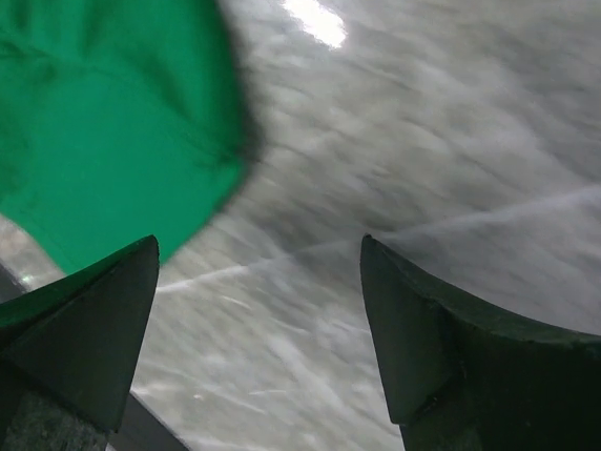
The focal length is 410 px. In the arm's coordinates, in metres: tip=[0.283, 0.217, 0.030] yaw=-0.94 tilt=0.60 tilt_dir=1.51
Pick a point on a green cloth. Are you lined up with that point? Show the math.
Green cloth: at (83, 77)
Where the gripper would land if lowered vertically: (283, 222)
Gap right in the image ≈ -0.094 m
Gap up in the image ≈ 0.048 m
Image right, in the arm's axes = (cos(yaw), sin(yaw)) = (cos(-0.94), sin(-0.94)) = (0.590, -0.808)
Image up, in the arm's axes = (-sin(yaw), cos(yaw)) = (0.808, 0.590)
Move = gap right × image right + gap up × image up = -0.094 × (0.590, -0.808) + 0.048 × (0.808, 0.590) = (-0.017, 0.104) m
New position = tip + move = (0.283, 0.217) + (-0.017, 0.104) = (0.266, 0.321) m
Length of the move = √((-0.017)² + 0.104²) = 0.105 m
Lined up (within 0.02 m)? 0.105 ≥ 0.02, so no
